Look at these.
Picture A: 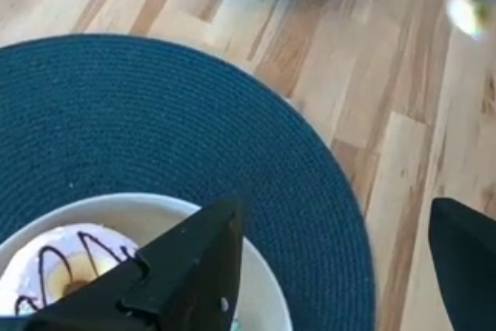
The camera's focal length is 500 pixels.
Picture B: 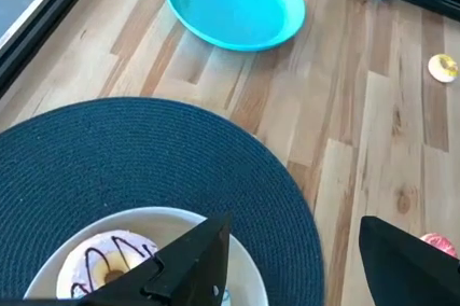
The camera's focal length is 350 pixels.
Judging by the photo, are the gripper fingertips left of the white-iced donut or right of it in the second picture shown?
right
